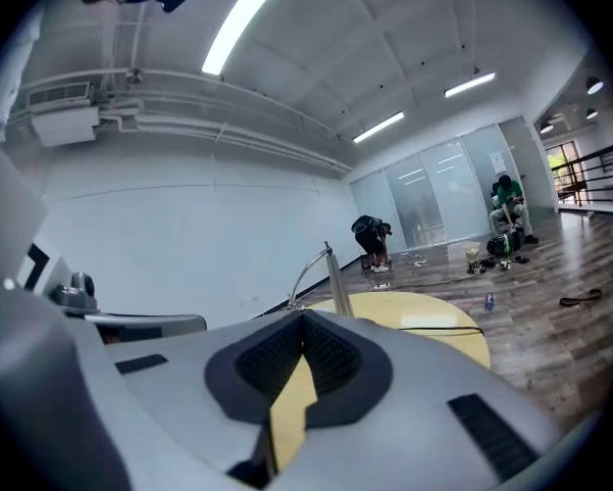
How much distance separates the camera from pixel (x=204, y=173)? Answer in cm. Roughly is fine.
204
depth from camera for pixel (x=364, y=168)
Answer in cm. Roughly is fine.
430
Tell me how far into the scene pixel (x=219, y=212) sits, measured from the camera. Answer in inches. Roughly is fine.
85
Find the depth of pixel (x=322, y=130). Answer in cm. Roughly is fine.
358
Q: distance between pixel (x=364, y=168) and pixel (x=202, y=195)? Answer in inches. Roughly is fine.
175
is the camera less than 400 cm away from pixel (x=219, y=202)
Yep
